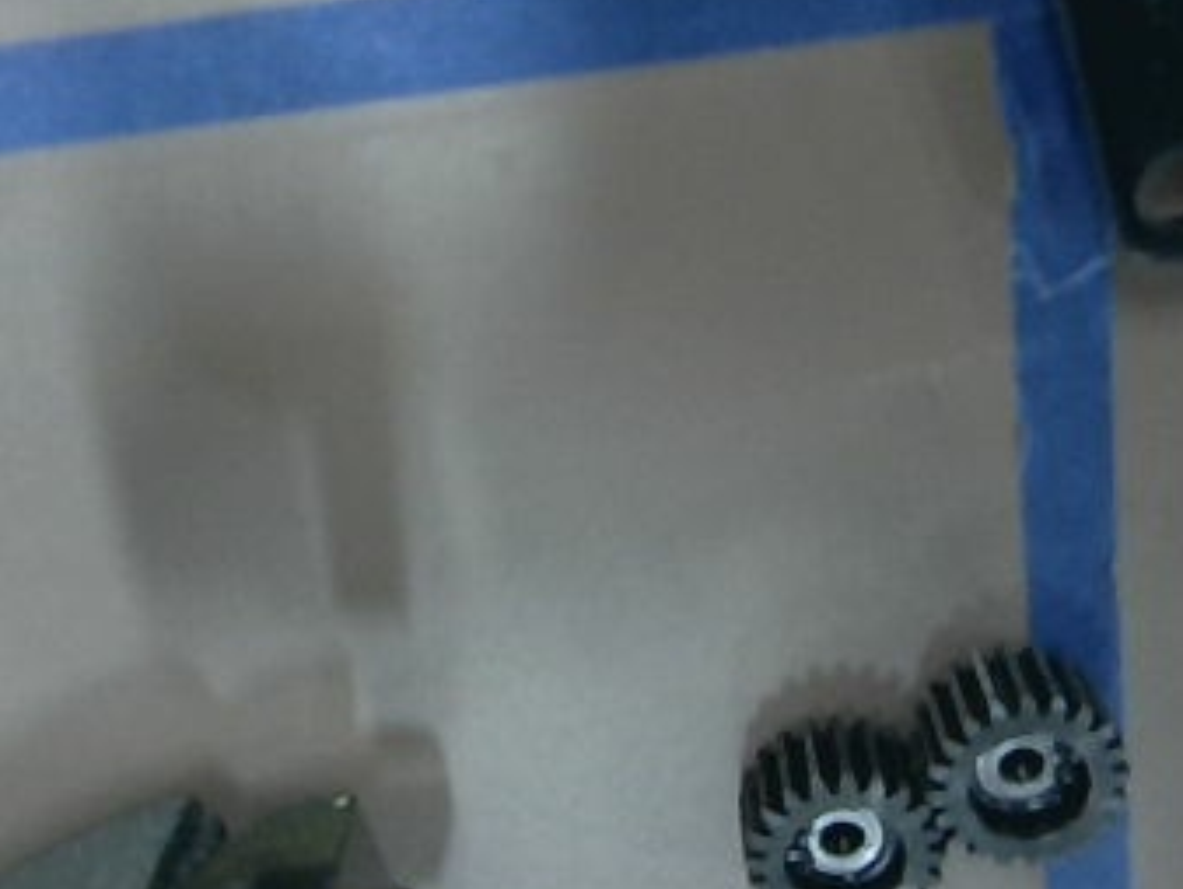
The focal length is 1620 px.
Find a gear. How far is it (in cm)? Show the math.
Location: (1013, 733)
Opposite edges: (1023, 649), (1023, 859)
Size in the image = 859 - 649 = 210 px
Real size ≈ 2.2 cm
Depth = focal length × real size / size in the image = 1620 × 2.2 / 210 = 17.0 cm
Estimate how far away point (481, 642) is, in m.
0.17
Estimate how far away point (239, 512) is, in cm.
16.6
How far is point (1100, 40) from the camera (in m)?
0.14
